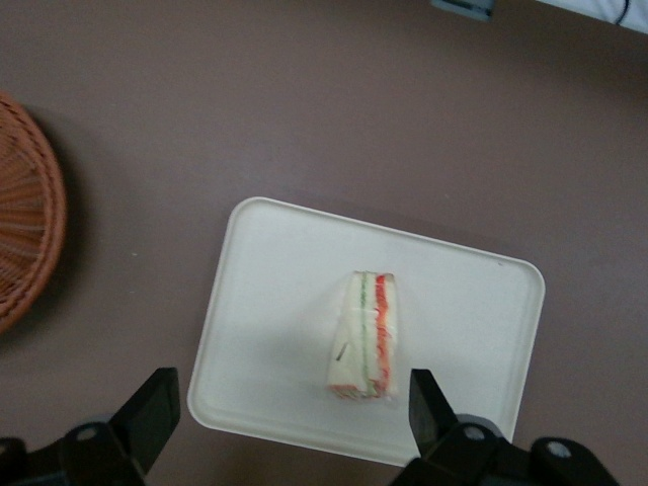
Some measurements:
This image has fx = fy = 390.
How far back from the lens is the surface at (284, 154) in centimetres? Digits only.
45.7

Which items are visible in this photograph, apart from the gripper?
A sandwich, a white tray, part of a brown wicker basket, and partly visible objects at the top edge are in view.

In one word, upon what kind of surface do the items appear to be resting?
Table

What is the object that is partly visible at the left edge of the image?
It is a round, brown woven basket.

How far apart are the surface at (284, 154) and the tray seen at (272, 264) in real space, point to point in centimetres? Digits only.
12.9

